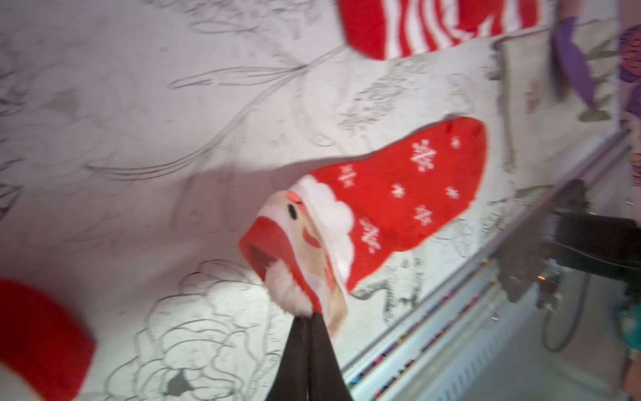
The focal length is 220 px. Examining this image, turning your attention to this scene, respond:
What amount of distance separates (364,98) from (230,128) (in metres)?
0.102

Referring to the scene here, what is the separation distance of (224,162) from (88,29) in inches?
3.27

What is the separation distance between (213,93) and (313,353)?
13.2cm

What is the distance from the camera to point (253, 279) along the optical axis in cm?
14.9

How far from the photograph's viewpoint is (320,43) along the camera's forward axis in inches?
6.08

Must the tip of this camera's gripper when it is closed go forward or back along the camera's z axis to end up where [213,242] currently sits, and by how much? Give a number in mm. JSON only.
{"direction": "forward", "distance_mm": 42}

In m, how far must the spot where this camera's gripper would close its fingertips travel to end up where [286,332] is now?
0.080

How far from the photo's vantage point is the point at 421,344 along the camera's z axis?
0.221m

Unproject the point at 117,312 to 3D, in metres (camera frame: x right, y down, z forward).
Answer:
(-0.104, 0.059, 0.121)

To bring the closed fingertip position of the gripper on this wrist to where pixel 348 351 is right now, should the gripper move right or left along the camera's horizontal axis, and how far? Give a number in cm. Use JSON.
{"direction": "right", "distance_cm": 3.2}

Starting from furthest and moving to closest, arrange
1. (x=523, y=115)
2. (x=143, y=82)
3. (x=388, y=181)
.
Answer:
(x=523, y=115), (x=388, y=181), (x=143, y=82)

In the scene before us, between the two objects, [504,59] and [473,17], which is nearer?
[473,17]

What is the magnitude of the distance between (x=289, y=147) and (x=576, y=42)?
1.240 ft

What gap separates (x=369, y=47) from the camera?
0.161 meters

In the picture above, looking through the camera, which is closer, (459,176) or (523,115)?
(459,176)

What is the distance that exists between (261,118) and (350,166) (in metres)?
0.071

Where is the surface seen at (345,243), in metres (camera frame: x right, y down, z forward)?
(0.026, 0.032, 0.163)

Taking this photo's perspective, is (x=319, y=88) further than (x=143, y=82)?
Yes

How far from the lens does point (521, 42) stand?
0.769 ft

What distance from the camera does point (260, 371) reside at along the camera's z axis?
156mm

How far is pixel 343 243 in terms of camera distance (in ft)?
0.531

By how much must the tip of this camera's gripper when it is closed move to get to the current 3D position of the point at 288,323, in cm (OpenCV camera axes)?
(-1.5, 3.5, 6.6)

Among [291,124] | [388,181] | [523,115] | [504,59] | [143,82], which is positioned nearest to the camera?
[143,82]

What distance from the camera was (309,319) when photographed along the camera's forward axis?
86 mm

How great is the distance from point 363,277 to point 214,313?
0.108 meters

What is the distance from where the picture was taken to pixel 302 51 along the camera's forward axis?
0.491 feet

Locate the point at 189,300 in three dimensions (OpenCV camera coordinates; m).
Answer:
(-0.072, 0.058, 0.135)
